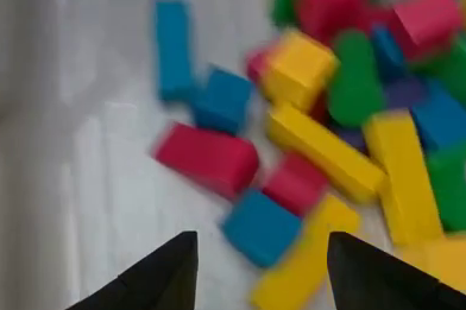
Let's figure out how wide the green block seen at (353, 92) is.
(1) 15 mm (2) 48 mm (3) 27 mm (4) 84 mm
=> (3)
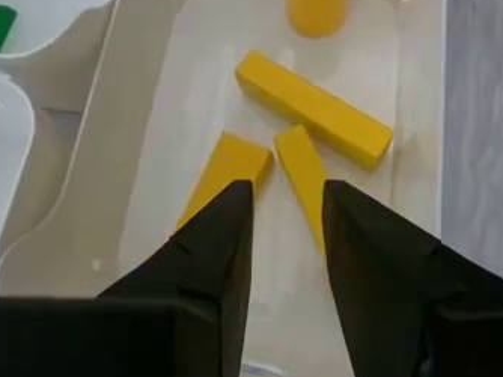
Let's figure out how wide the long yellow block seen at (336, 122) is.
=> 18 mm
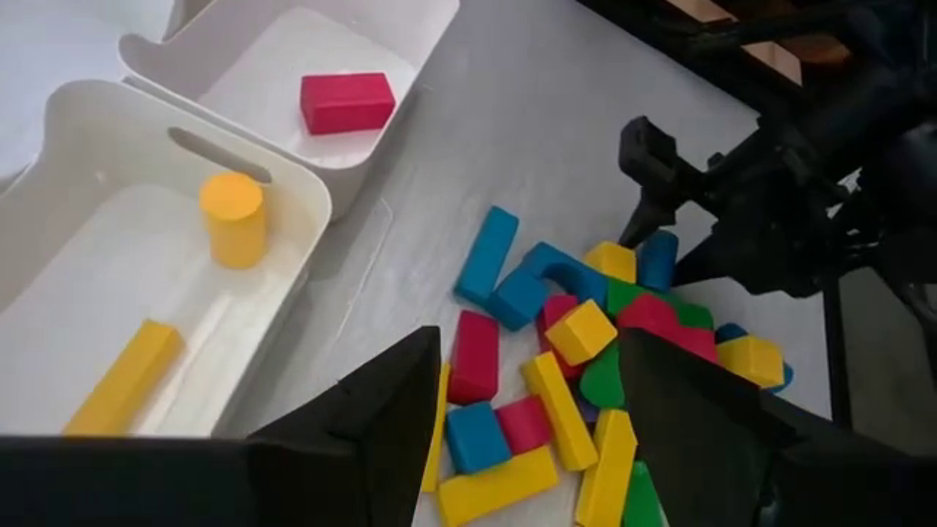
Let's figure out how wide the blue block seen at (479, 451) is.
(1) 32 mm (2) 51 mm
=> (1)
